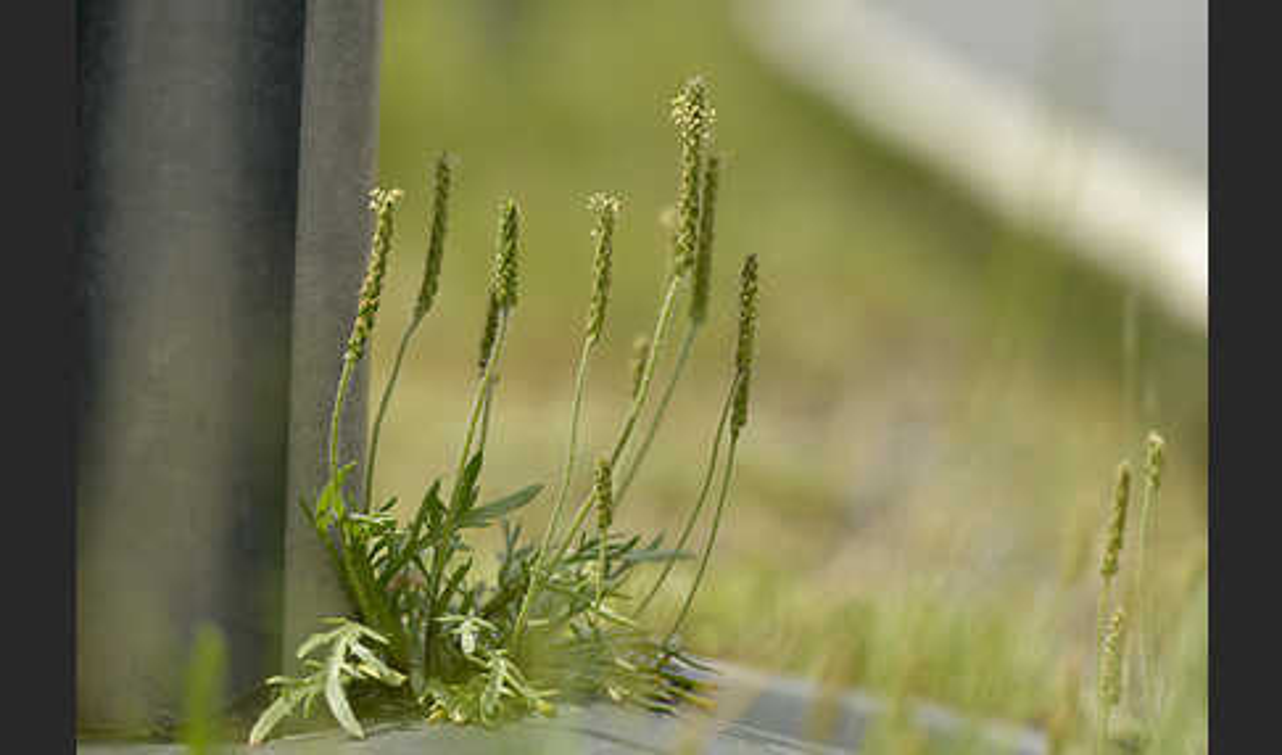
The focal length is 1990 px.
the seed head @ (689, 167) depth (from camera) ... 404 millimeters
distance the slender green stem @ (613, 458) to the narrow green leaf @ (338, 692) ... 75 millimeters
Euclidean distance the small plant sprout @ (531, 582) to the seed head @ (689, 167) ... 102 millimeters
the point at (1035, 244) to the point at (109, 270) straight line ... 214 millimeters
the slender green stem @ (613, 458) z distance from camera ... 421 millimeters
